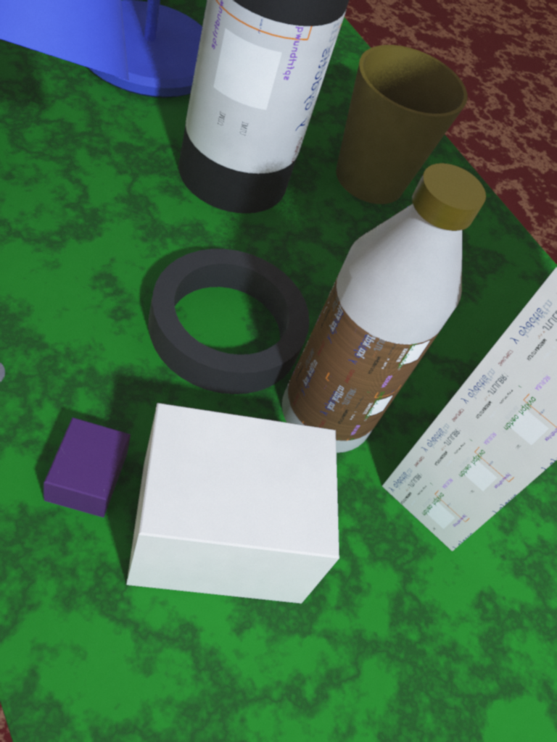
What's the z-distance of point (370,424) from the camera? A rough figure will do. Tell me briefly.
About 45 centimeters from the camera.
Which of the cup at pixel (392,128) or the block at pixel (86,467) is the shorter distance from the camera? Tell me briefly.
The block, it seems.
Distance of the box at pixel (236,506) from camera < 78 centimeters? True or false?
true
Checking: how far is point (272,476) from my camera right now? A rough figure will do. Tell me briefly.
Roughly 37 centimeters from the viewpoint.
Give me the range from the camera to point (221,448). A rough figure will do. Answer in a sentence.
The depth is 37 centimeters.
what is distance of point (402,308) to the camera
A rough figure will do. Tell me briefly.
Approximately 36 centimeters.
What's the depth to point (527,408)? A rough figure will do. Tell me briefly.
Depth: 35 centimeters.
